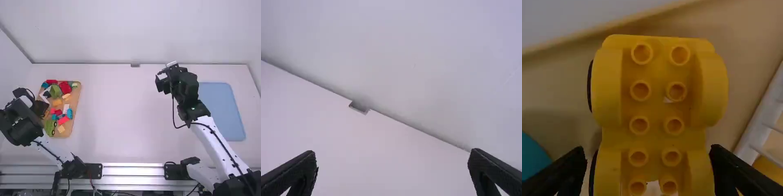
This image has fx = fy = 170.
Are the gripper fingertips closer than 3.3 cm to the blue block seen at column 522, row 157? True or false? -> False.
